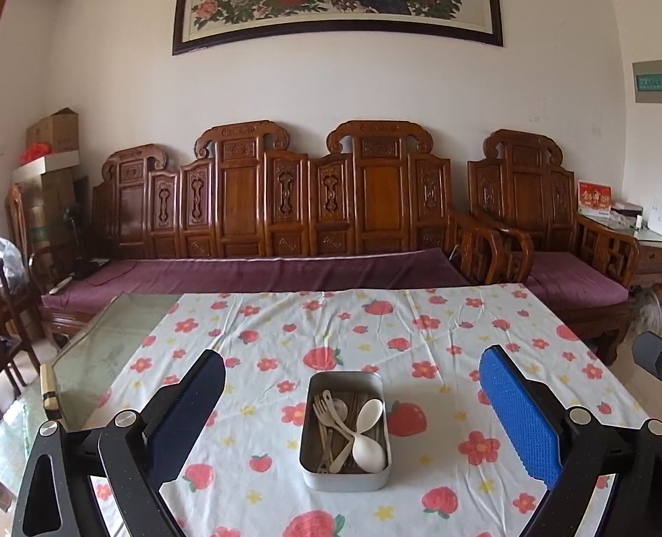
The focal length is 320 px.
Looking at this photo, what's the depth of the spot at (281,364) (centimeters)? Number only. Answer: 63.2
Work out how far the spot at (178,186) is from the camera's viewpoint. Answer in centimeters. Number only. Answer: 153.7
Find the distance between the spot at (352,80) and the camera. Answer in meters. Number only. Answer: 1.376
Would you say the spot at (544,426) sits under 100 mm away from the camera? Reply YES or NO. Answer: YES
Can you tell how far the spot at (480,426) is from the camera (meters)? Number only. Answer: 0.440
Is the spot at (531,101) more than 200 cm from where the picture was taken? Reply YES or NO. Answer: NO
